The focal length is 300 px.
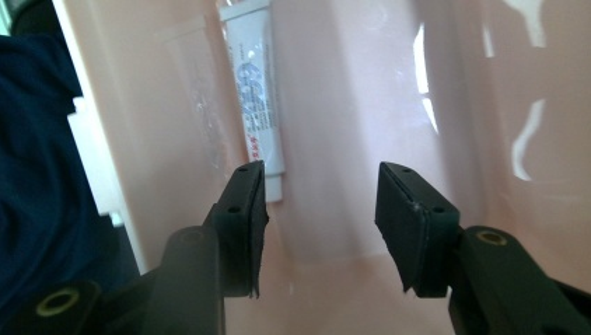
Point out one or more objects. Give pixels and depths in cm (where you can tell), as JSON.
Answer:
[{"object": "white tube", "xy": [254, 98], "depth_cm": 19.3}, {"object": "clear plastic wrapper", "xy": [198, 105]}]

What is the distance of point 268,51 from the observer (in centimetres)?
19.5

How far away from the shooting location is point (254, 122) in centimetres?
19.4

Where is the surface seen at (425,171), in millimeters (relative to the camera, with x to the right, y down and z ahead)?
(83, 3, 195)

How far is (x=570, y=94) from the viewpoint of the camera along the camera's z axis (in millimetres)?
173

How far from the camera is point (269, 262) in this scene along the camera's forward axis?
220 millimetres

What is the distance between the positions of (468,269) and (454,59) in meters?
0.156

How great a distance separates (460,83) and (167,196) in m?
0.174

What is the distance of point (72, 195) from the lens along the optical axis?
0.866 feet

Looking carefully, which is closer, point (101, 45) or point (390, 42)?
point (101, 45)

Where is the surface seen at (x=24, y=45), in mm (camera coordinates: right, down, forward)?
(-252, -114, 281)

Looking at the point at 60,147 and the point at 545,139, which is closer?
the point at 545,139

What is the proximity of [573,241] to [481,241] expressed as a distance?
181 millimetres

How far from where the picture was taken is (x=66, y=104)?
0.891 ft

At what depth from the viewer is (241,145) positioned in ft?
0.676

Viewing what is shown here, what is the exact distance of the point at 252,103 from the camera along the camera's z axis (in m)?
0.193

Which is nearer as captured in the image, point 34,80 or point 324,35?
point 324,35
